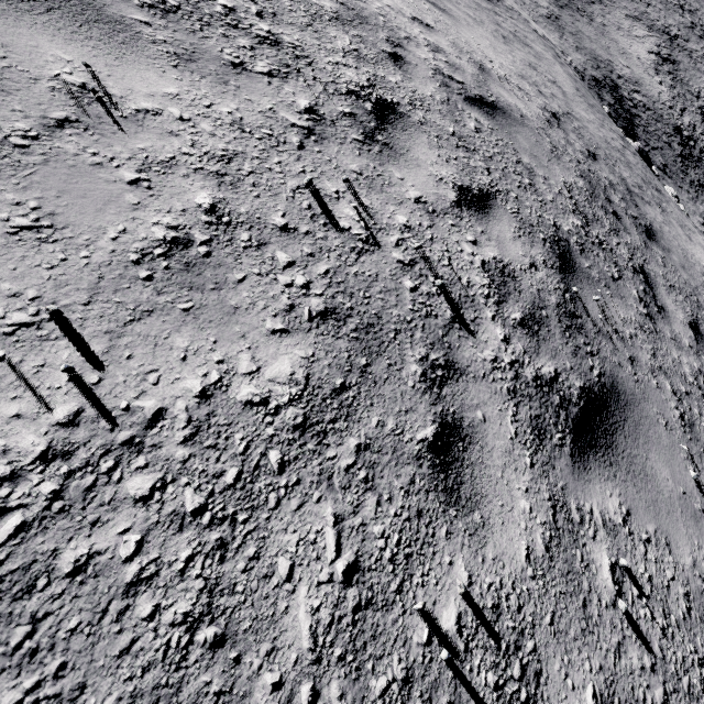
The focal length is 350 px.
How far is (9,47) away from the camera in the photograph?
149 cm

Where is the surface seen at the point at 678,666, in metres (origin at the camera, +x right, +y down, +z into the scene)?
(1.57, 1.51, 1.69)

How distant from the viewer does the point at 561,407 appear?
221cm

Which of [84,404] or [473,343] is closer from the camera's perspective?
[84,404]

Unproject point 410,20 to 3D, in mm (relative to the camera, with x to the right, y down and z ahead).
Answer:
(819, -4615, 4898)

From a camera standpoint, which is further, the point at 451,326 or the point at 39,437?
the point at 451,326

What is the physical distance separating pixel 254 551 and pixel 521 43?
46.6ft

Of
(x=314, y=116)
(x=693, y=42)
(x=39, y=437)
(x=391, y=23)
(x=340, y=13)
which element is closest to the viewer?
(x=39, y=437)

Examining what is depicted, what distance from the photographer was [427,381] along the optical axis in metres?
1.75

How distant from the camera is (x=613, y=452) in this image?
2.26 meters

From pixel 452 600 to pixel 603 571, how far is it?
99 cm

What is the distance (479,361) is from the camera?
6.62 ft

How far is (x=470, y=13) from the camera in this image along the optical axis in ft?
27.5

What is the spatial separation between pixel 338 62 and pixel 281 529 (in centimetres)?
355

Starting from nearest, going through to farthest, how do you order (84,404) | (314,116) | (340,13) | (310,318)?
1. (84,404)
2. (310,318)
3. (314,116)
4. (340,13)

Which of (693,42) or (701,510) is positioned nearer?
(701,510)

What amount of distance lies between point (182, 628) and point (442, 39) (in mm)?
7190

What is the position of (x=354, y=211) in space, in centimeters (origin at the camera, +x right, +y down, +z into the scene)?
(2, -83, 209)

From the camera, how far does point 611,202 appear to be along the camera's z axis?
18.6 feet

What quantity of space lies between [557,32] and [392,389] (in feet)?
144

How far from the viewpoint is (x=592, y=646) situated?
1.50m

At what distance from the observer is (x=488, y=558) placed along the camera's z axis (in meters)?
1.45

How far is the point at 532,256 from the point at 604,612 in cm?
251
